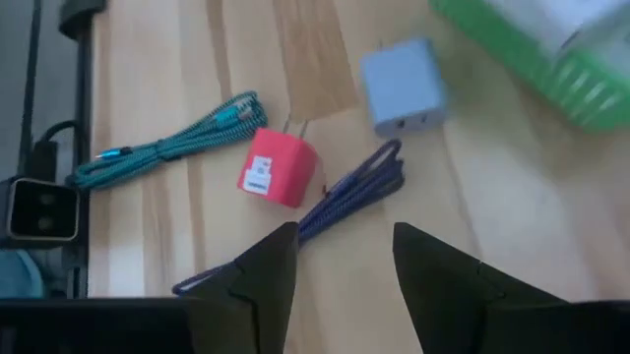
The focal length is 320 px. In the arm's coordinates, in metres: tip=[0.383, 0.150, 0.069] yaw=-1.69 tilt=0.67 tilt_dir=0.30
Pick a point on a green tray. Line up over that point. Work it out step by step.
Green tray: pixel (576, 80)
Going straight down, the gripper lands at: (378, 244)
Gap right in the image ≈ 0.094 m
Gap up in the image ≈ 0.069 m
Image right, in the arm's axes = (cos(yaw), sin(yaw)) = (cos(-1.69), sin(-1.69)) = (-0.119, -0.993)
Image up, in the arm's axes = (-sin(yaw), cos(yaw)) = (0.993, -0.119)
Move = gap right * image right + gap up * image up = 0.094 * (-0.119, -0.993) + 0.069 * (0.993, -0.119) = (0.057, -0.102) m
Goal = tip + move = (0.383, 0.150) + (0.057, -0.102) = (0.440, 0.048) m
Distance to move = sqrt(0.057^2 + (-0.102)^2) = 0.117 m
Already lined up (within 0.02 m)? 0.117 >= 0.02, so no
